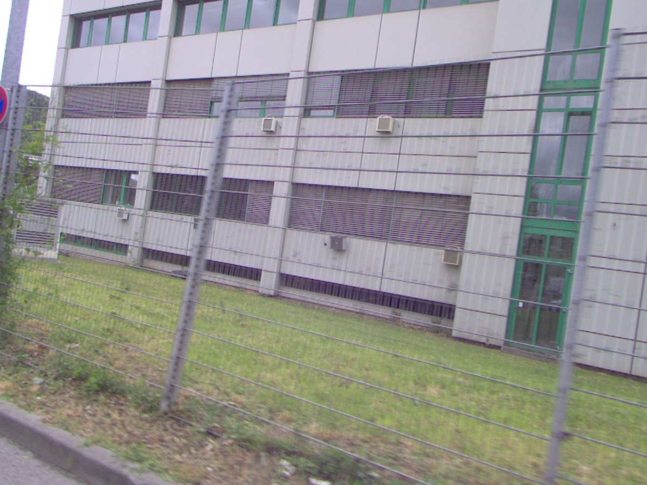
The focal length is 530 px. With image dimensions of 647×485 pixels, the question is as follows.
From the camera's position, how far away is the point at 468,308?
15.6 m

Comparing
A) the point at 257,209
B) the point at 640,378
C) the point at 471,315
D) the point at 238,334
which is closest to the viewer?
the point at 238,334

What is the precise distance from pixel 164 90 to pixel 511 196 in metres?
12.9

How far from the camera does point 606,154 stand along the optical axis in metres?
2.48

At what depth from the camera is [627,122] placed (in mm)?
2463

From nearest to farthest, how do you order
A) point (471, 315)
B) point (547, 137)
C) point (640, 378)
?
point (547, 137) → point (640, 378) → point (471, 315)

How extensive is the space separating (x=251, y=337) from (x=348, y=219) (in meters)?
12.4

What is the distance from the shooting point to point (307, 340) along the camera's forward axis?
23.5ft

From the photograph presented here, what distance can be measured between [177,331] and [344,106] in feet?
13.8

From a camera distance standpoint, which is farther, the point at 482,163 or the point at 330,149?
the point at 330,149

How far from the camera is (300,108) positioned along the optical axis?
11.7ft

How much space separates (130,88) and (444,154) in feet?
45.8

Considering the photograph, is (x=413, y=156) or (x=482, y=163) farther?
(x=413, y=156)

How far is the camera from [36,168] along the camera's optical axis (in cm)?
478

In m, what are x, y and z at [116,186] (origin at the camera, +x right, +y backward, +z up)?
(-10.20, -25.86, 2.67)

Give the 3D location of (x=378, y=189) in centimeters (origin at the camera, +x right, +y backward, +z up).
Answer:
(185, -1818, 172)

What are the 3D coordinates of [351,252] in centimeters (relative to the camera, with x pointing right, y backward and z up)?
(93, -1842, -32)

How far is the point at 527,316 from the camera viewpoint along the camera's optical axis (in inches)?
684

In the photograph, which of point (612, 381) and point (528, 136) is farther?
point (612, 381)

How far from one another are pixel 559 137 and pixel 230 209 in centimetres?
1975

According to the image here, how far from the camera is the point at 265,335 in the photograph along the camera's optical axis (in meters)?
7.31

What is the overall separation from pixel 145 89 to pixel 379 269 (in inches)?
558

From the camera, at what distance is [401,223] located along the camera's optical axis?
17787 mm
